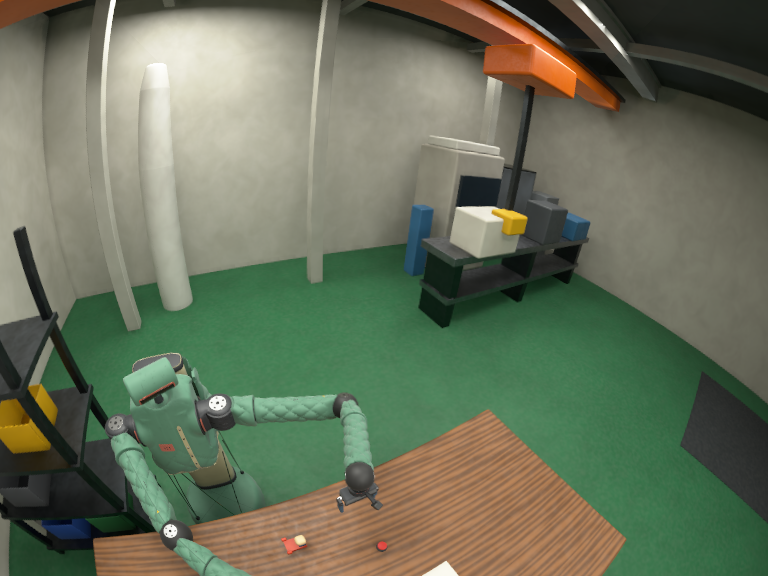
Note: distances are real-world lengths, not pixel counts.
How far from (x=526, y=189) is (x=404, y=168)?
245.2 centimetres

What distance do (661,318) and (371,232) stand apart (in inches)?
228.94

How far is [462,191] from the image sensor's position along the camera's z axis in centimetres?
439.5

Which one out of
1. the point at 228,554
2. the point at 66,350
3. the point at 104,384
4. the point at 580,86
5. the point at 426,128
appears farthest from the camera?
the point at 426,128

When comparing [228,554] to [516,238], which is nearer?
[228,554]

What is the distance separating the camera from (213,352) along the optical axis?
296.6cm

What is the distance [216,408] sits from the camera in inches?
43.42

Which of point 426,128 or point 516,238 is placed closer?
point 516,238

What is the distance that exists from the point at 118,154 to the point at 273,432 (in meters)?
4.00

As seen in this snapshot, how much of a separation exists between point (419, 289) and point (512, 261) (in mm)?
1480

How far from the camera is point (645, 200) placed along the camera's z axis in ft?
14.08

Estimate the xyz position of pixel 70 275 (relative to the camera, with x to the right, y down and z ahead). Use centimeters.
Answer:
(-469.3, -18.7, 310.7)

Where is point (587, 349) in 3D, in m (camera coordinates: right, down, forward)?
(2.729, 0.825, 3.611)

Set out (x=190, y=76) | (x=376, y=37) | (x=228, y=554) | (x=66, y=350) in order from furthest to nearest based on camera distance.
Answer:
(x=376, y=37), (x=190, y=76), (x=66, y=350), (x=228, y=554)

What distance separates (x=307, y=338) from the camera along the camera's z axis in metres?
3.38

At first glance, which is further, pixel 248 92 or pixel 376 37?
pixel 376 37

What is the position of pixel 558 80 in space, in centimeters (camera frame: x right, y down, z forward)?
(181.3, -215.5, 246.2)

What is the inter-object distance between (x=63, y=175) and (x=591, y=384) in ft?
23.75

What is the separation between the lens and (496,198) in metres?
4.84

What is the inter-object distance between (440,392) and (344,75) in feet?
14.82

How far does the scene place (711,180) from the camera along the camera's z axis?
304.6 cm

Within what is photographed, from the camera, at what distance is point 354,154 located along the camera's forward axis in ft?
15.79

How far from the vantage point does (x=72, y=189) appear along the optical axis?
2.69 m
